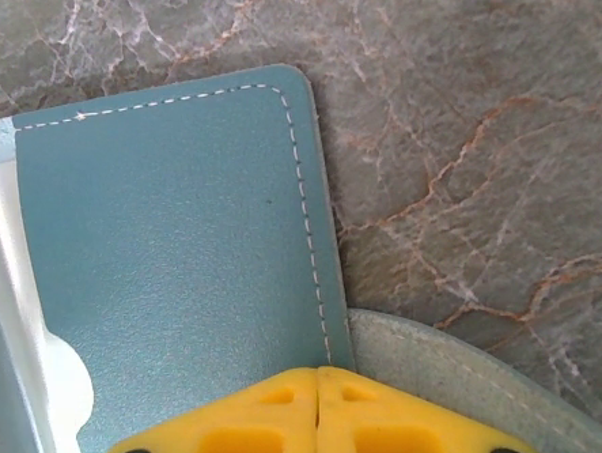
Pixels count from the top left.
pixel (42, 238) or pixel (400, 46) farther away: pixel (42, 238)
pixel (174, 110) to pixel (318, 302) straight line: 0.040 metres
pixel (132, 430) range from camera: 0.108 metres
